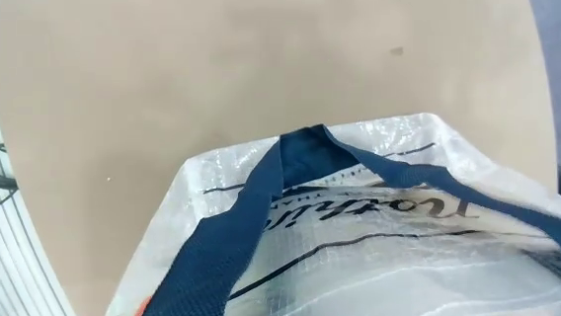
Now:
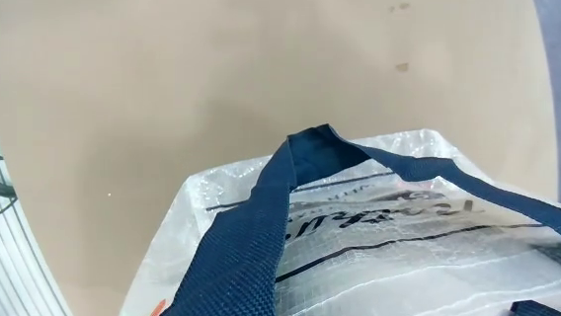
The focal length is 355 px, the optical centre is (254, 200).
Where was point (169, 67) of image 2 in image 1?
[171, 50]
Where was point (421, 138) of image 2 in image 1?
[420, 122]
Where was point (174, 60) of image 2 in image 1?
[176, 44]
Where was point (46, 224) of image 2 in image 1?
[45, 210]
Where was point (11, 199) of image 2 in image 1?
[10, 191]
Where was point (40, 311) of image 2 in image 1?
[38, 307]
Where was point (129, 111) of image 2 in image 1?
[131, 93]
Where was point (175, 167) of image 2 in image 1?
[175, 150]
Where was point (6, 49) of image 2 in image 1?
[10, 35]
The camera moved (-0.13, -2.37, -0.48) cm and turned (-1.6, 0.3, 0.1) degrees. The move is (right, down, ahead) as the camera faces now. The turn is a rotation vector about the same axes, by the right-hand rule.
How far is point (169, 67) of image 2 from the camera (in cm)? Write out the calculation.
In image 1: (171, 50)
Lens distortion: too large to triangulate
Depth ≈ 29.0 cm
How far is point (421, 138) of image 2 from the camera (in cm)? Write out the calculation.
In image 1: (420, 122)
Lens distortion: too large to triangulate
Depth ≈ 29.9 cm
